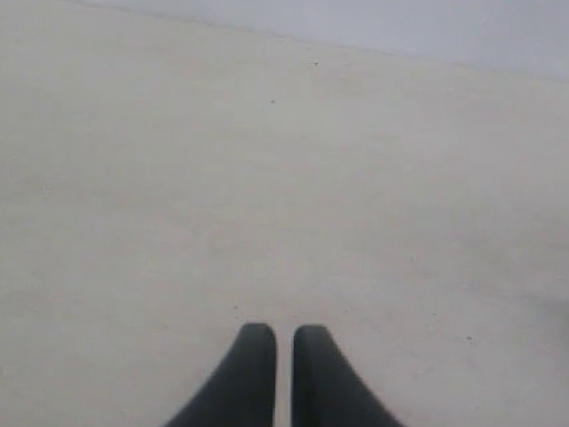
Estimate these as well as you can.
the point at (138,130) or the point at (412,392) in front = point at (412,392)
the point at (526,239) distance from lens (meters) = 0.46
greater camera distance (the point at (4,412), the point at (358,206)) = point at (358,206)
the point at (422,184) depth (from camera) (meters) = 0.49
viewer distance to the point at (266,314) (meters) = 0.36
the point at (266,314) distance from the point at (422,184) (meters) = 0.19
